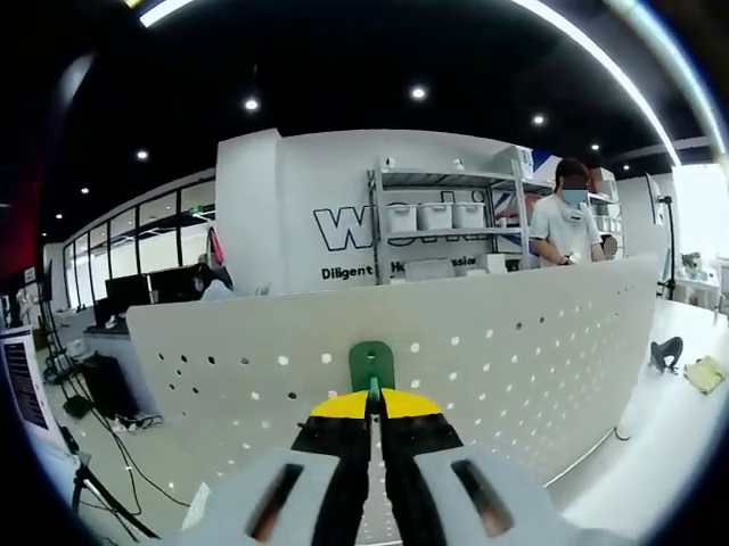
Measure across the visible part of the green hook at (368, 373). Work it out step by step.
Real span ~ 2.4 cm
Edge pixels: (351, 376), (393, 371)
Span in pixels = sqrt((393 - 351)**2 + (376 - 371)**2) = 42 px
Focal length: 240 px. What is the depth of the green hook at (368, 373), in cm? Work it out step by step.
Distance = focal length * real span / span in pixels = 240 * 2.4 / 42 = 13.7 cm
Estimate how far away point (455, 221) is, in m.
2.073
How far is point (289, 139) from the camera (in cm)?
234.9
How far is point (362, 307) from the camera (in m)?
0.129
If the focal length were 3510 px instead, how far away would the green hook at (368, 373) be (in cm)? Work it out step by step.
Distance = focal length * real span / span in pixels = 3510 * 2.4 / 42 = 200.6 cm
